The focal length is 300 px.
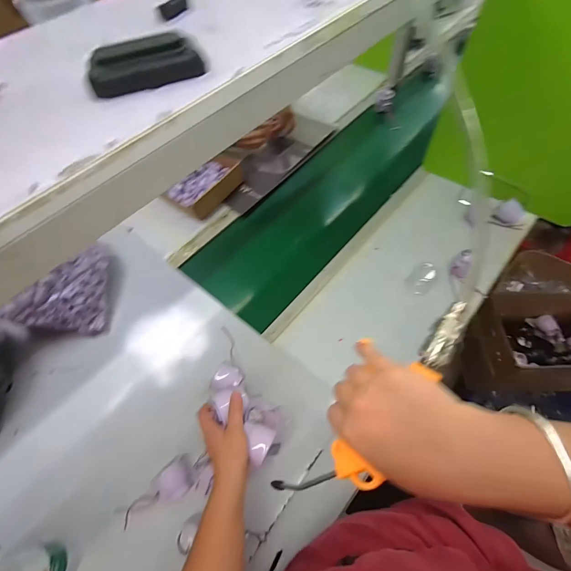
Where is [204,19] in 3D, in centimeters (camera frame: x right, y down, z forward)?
(-9.7, -31.6, 35.9)

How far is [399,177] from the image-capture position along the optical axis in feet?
2.983

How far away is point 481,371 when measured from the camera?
2.938 feet

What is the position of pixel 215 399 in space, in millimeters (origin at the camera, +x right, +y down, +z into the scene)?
(-111, 182, 483)

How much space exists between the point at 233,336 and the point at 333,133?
76.1 cm

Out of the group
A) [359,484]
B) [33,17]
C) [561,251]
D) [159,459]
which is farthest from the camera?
[561,251]

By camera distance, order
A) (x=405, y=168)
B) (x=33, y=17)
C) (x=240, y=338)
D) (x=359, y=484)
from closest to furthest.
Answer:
(x=359, y=484) < (x=33, y=17) < (x=240, y=338) < (x=405, y=168)

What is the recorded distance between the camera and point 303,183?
3.108 ft

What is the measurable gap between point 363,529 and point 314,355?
30.2 cm

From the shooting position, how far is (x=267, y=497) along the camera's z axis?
0.518 m

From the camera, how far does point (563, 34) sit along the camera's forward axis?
2.621ft

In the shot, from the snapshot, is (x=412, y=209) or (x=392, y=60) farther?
(x=392, y=60)

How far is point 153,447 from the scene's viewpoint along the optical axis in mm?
571

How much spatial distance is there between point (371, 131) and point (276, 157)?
33.5cm

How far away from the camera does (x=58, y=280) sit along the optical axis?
0.656 m

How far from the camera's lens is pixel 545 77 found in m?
0.860

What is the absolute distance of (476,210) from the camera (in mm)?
821

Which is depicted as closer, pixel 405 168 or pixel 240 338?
pixel 240 338

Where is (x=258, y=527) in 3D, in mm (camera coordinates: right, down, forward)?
(-45, 399, 498)

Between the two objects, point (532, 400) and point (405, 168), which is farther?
point (532, 400)

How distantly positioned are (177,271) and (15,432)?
452 mm

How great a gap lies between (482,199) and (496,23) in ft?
1.919
